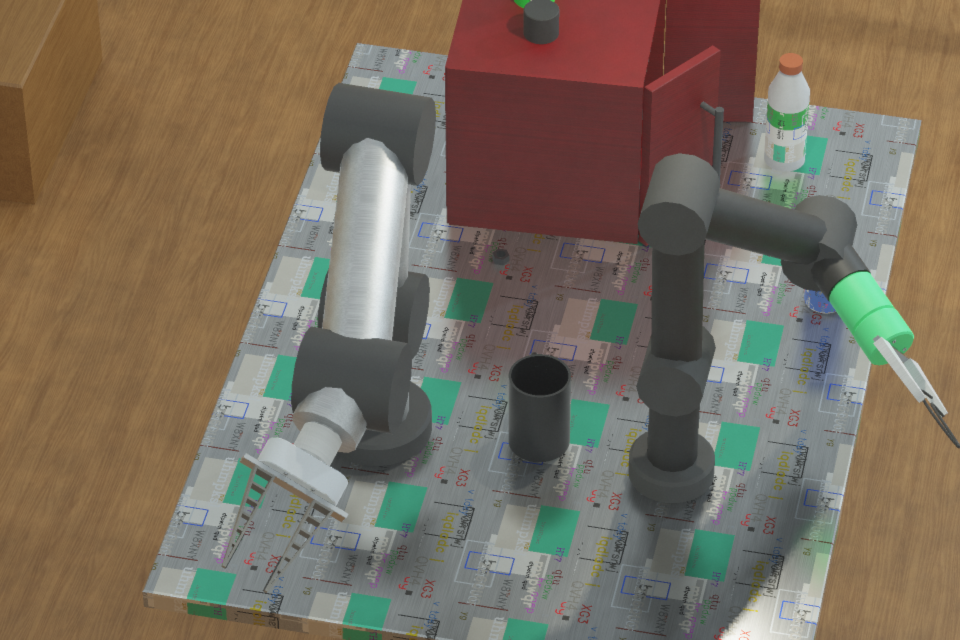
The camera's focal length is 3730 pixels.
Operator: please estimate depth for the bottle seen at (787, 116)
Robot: Looking through the camera, the bottle seen at (787, 116) is about 4.84 meters away.
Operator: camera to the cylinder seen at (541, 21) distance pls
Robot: Looking through the camera, the cylinder seen at (541, 21) is about 4.66 meters away.
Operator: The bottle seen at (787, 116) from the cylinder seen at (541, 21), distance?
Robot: The actual distance between the bottle seen at (787, 116) and the cylinder seen at (541, 21) is close to 0.38 meters.
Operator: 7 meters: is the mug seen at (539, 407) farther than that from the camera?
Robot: no
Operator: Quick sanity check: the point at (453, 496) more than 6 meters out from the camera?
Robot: no
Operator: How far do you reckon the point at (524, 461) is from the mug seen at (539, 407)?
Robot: As the crow flies, the point at (524, 461) to the mug seen at (539, 407) is 0.09 meters.
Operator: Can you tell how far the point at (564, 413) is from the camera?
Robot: In camera coordinates, the point at (564, 413) has a depth of 4.48 meters.
